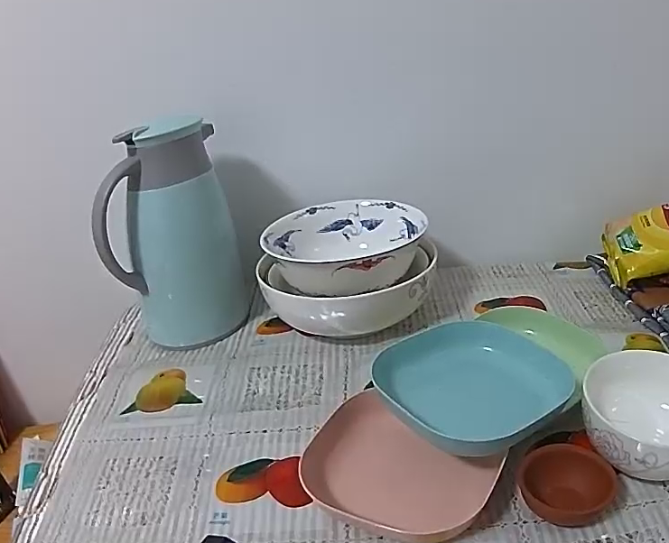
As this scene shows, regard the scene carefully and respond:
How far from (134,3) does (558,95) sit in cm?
53.5

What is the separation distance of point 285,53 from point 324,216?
205 millimetres

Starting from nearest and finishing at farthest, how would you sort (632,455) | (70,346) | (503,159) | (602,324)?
(632,455) < (602,324) < (503,159) < (70,346)

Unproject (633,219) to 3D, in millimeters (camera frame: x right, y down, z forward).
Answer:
(362, -77, 617)

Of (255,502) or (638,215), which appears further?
(638,215)

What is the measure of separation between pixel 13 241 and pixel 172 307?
326mm

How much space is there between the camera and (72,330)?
75.6 centimetres

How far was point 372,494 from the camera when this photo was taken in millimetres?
379

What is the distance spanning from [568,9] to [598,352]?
1.415 feet

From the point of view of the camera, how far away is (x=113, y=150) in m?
0.66

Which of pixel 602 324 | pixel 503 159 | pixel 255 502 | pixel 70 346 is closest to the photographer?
pixel 255 502

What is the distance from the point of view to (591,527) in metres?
0.32

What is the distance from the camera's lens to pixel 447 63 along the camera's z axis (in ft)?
2.06

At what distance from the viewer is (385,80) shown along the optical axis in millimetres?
638

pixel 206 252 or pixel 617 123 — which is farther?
pixel 617 123

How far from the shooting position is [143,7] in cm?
59.8

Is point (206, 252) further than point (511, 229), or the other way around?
point (511, 229)

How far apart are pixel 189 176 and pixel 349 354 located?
9.74 inches

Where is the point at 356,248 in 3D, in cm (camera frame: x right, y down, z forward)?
(2.5, -2.7, 66.8)

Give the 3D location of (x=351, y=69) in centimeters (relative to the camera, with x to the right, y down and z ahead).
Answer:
(0.9, -24.1, 63.3)

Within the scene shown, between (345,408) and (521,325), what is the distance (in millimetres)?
203

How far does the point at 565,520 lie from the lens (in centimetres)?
30.8

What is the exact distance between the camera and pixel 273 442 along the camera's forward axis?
448 millimetres
